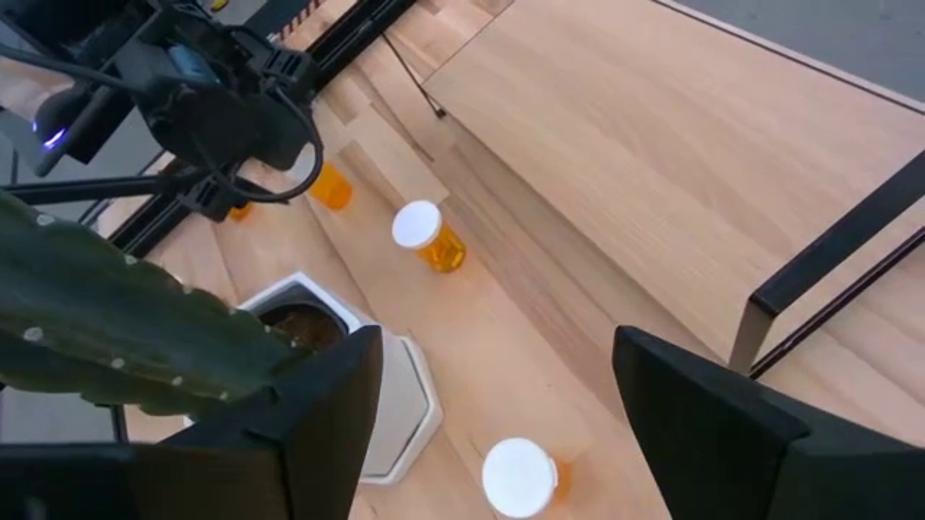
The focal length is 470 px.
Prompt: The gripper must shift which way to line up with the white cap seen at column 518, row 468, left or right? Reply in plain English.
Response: From what I can see, right.

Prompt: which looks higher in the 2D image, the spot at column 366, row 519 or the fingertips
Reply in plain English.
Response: In the 2D image, the fingertips appear higher than the spot at column 366, row 519.

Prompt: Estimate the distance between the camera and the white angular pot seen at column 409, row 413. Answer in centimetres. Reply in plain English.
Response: 35.7 cm or so.

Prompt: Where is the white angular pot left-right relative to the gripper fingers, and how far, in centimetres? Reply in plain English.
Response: For the white angular pot: 4.7 cm to the left.

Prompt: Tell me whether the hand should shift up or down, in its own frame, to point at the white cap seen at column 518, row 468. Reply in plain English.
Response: For pointing at the white cap seen at column 518, row 468, the required vertical shift in the gripper's frame is down.

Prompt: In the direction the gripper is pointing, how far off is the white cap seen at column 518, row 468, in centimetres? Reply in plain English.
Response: 12.7 cm ahead.

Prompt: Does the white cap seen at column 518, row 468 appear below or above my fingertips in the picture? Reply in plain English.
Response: In the picture, the white cap seen at column 518, row 468 is below the fingertips.

